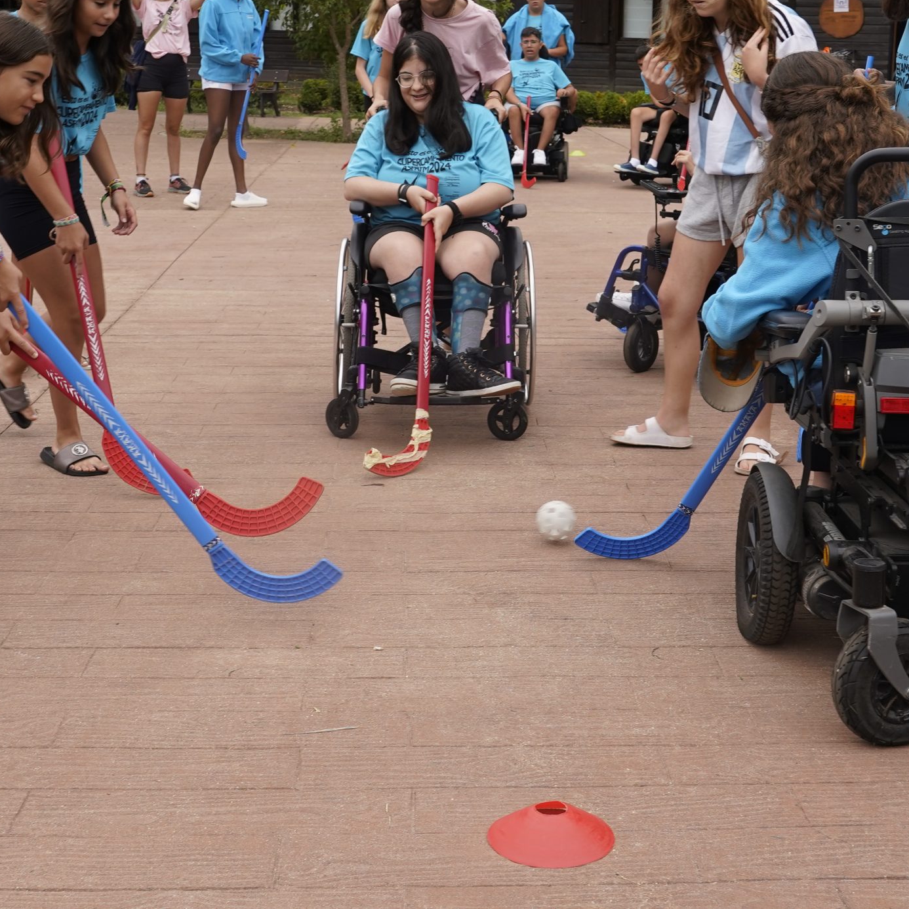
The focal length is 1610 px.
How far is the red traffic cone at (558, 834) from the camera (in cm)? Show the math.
Endpoints: (486, 834), (614, 834)
True size ≈ 24.0 cm
Size in the image = 614 - 486 = 128 px
Distance from the camera = focal length · true size / size in the image = 1610 · 24.0 / 128 = 301.9 cm
